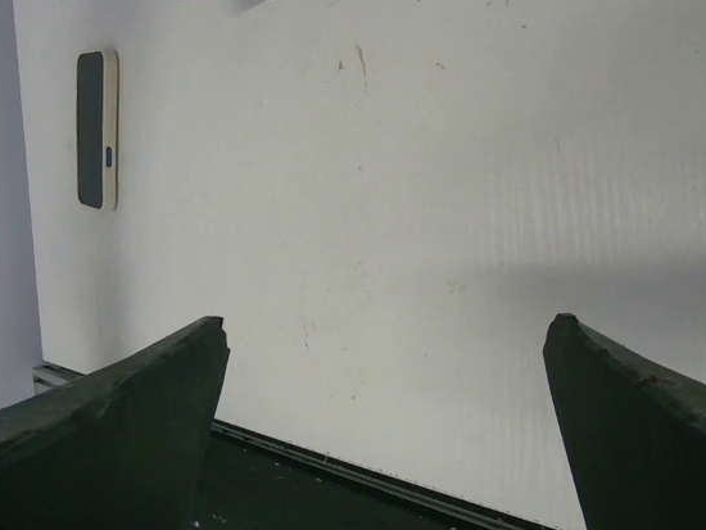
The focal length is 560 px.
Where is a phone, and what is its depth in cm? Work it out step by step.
Location: (98, 62)
Opposite edges: (96, 51), (96, 208)
Apparent span = 208 − 51 = 157 px
Real span ≈ 14.6 cm
Distance from the camera = focal length × real span / apparent span = 560 × 14.6 / 157 = 52.1 cm
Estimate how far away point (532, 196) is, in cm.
23.9
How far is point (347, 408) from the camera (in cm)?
32.8
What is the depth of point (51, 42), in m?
0.619
